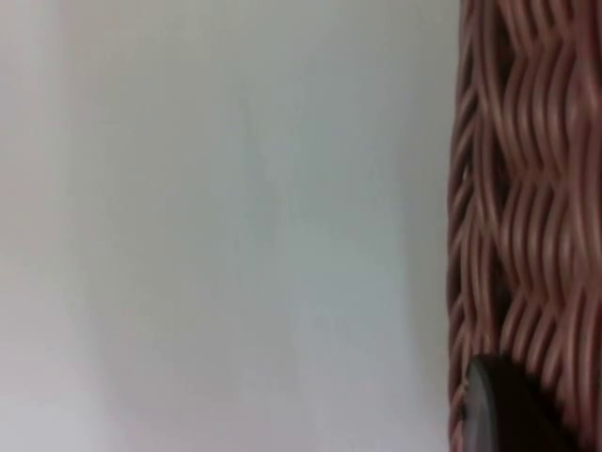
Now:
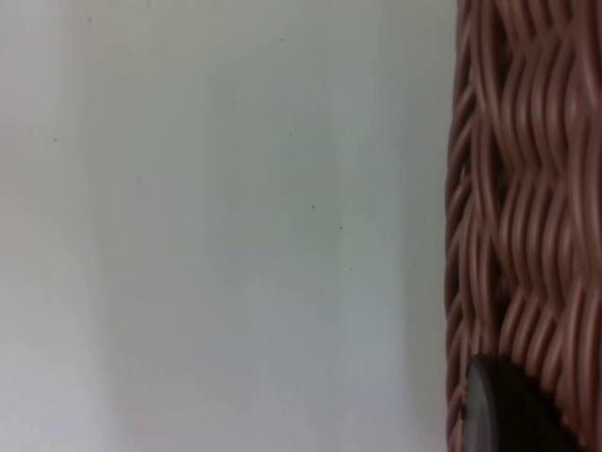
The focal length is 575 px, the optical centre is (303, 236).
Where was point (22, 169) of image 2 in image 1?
[69, 365]
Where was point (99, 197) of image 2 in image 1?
[134, 374]
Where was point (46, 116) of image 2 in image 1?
[83, 317]
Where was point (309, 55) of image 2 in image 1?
[299, 215]
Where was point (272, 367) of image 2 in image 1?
out of view
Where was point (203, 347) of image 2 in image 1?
out of view
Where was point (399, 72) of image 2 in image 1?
[381, 210]
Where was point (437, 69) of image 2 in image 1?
[417, 199]
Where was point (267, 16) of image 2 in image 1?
[257, 191]
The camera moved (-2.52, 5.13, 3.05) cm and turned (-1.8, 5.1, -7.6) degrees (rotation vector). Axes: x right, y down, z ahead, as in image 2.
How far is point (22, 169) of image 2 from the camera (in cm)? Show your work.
In image 1: (69, 365)
Lens distortion: small
With the camera's turn undone = (69, 365) rotated by (1.8, -5.1, 7.6) degrees = (-6, 315)
Parallax in y = 315 - 169 = 146 px
Pixels from centre = 315 - 236 = 79 px
Depth = (focal length * move down - pixels from centre * move ahead) / parallax = (575 * 5.13 - 79 * 3.05) / 146 = (2949.75 - 240.95) / 146 = 2708.8 / 146 = 18.6 cm
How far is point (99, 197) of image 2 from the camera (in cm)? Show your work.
In image 1: (134, 374)
Lens distortion: small
With the camera's turn undone = (134, 374) rotated by (1.8, -5.1, 7.6) degrees = (62, 332)
Parallax in y = 332 - 197 = 135 px
Pixels from centre = 332 - 236 = 96 px
Depth = (focal length * move down - pixels from centre * move ahead) / parallax = (575 * 5.13 - 96 * 3.05) / 135 = (2949.75 - 292.8) / 135 = 2656.95 / 135 = 19.7 cm
